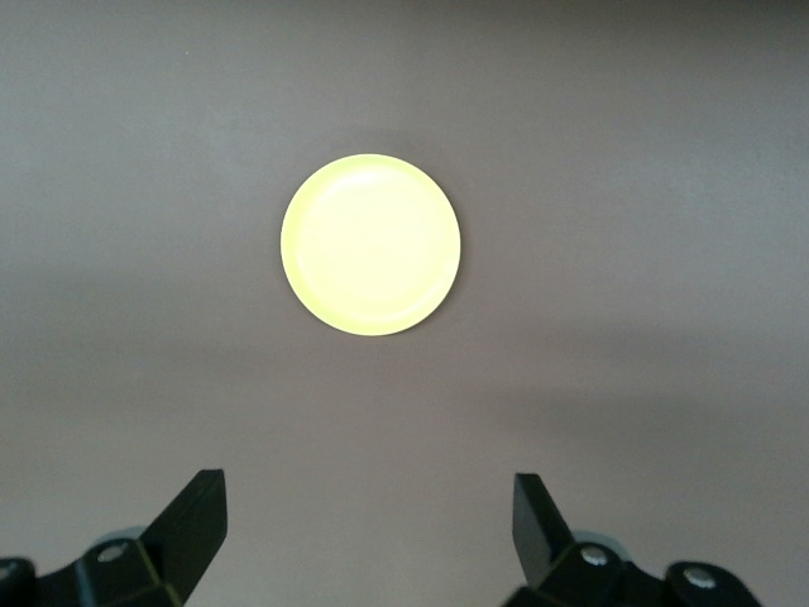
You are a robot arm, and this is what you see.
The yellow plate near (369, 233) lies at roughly 513 millimeters from the camera.
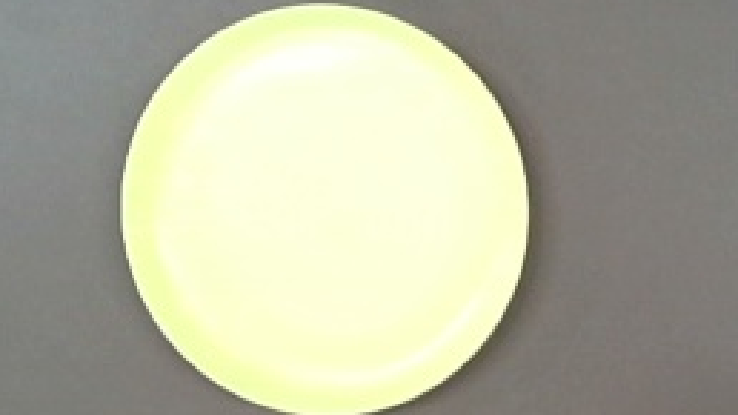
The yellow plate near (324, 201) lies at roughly 512 millimeters from the camera.
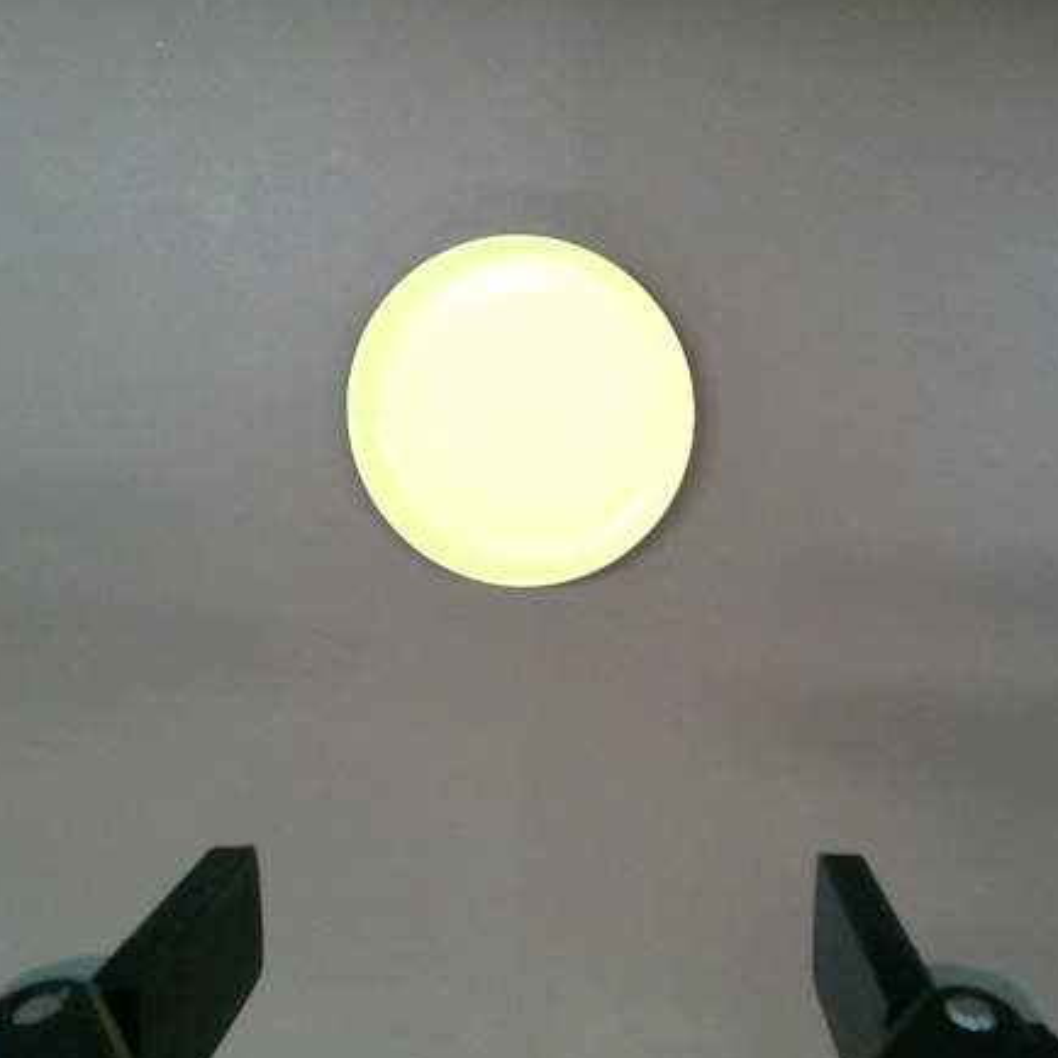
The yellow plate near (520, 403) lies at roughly 512 millimeters from the camera.
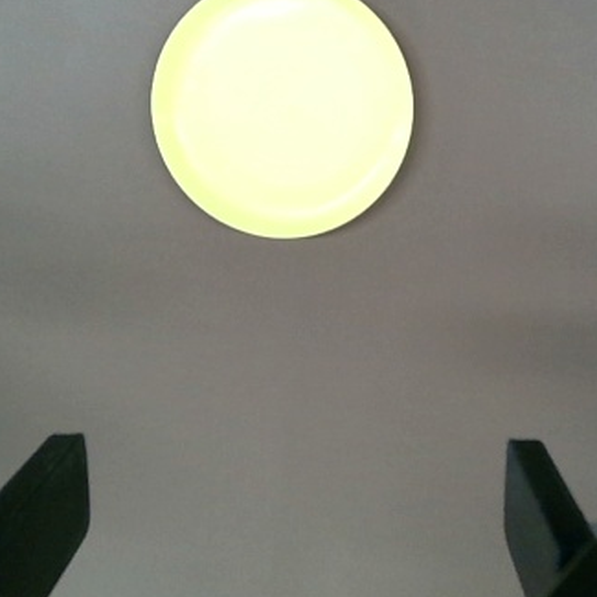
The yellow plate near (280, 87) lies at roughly 510 millimeters from the camera.
